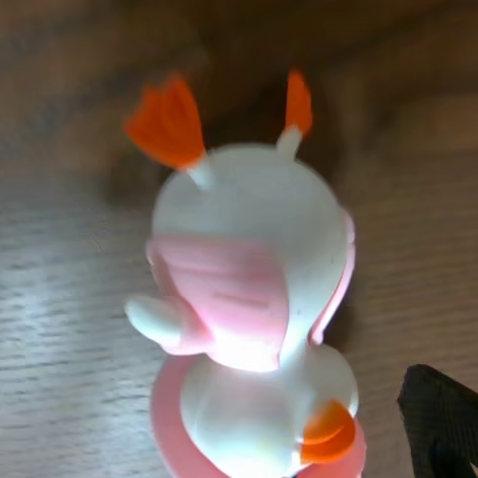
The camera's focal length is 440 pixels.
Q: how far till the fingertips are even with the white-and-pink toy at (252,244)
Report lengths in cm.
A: 2.1 cm along the approach axis.
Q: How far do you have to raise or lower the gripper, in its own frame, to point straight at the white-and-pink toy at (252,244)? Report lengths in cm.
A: The gripper should go 2.6 cm up.
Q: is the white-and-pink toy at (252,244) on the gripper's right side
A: yes
